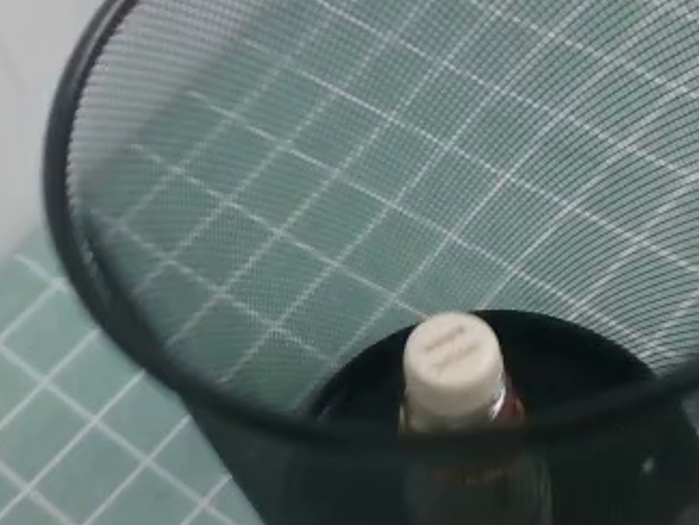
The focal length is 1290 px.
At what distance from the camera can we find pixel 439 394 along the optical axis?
411 mm

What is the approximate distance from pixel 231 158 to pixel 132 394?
0.157 metres

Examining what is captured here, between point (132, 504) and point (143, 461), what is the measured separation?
2.3 cm

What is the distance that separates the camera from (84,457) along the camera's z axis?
2.095 feet

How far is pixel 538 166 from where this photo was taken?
0.697m

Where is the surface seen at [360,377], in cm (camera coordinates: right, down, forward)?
(0.5, 5.4, 60.8)

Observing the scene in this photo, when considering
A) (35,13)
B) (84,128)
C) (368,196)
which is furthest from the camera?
(368,196)

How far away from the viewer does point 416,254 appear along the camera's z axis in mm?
677

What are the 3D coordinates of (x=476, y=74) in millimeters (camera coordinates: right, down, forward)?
(71, -105, 741)

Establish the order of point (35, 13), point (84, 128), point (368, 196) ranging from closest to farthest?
point (84, 128), point (35, 13), point (368, 196)

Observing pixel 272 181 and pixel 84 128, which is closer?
pixel 84 128

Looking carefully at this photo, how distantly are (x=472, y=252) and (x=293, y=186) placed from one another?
11.1 cm

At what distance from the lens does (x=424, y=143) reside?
0.719m

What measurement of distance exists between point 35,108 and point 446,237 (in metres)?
0.223

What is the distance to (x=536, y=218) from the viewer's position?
678mm

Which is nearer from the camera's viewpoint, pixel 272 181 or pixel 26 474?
pixel 26 474

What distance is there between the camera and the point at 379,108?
73.9 centimetres

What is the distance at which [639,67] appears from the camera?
28.44 inches

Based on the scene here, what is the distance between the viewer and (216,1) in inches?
17.22

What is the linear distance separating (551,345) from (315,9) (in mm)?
296

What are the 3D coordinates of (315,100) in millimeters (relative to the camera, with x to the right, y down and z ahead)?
(-20, -93, 752)

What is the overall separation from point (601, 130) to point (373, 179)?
0.402 ft

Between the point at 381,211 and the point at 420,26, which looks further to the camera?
the point at 420,26
